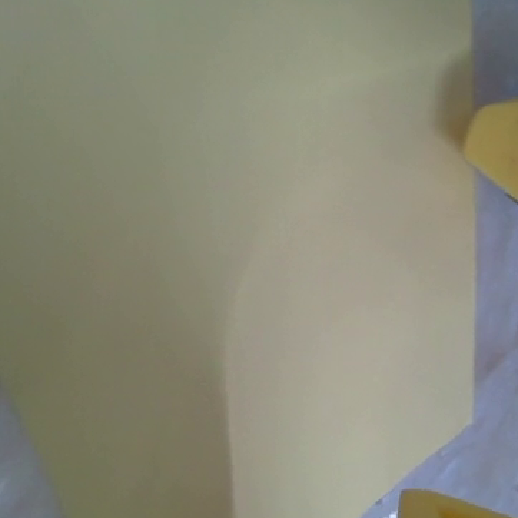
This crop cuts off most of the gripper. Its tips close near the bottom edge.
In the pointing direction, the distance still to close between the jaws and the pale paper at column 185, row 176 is 2.1 inches.
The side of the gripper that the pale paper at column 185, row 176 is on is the left.
